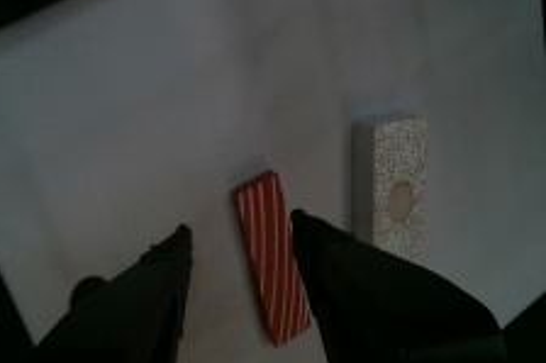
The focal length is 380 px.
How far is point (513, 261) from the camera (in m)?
0.28
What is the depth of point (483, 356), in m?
0.07
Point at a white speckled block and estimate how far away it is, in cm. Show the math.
Position in the image: (388, 152)
Endpoints: (354, 190), (422, 190)
Size in pixels = 422 - 354 = 68 px
Real size ≈ 4.2 cm
Distance = focal length * real size / size in pixels = 380 * 4.2 / 68 = 23.5 cm
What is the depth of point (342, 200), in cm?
23.5
